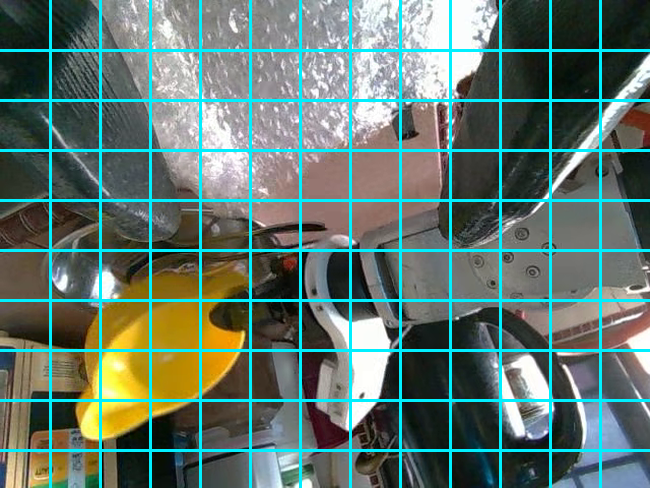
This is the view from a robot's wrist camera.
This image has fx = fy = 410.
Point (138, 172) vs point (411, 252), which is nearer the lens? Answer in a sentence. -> Weighing point (138, 172) against point (411, 252) for camera distance, the nearer is point (138, 172).
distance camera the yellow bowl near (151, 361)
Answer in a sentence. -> Seen from the camera, the yellow bowl near (151, 361) lies at a depth of 306 millimetres.
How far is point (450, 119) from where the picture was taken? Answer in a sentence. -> Relative to the camera, point (450, 119) sits at a depth of 294 millimetres.
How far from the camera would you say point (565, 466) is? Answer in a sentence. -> Point (565, 466) lies at roughly 404 millimetres from the camera.
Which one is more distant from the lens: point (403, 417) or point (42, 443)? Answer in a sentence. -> In terms of distance to the camera, between point (403, 417) and point (42, 443) the larger belongs to point (403, 417).
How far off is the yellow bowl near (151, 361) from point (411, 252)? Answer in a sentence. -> A straight line from point (411, 252) to the yellow bowl near (151, 361) would be 218 millimetres long.
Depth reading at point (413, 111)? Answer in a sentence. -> Point (413, 111) appears at a camera distance of 271 millimetres.
